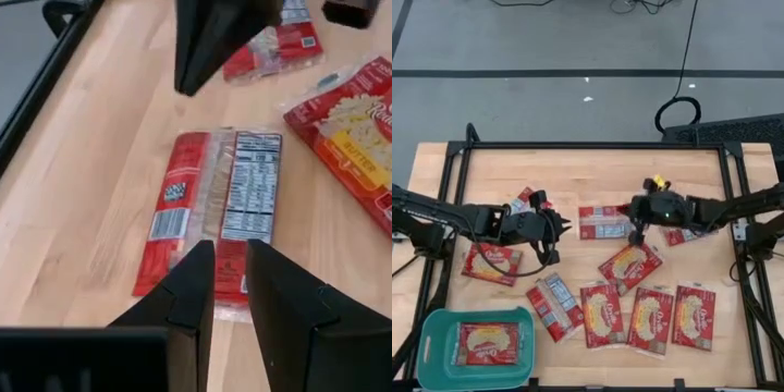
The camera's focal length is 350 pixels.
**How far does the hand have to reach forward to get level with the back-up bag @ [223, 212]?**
16.8 centimeters

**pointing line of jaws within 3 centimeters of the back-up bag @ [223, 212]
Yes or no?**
no

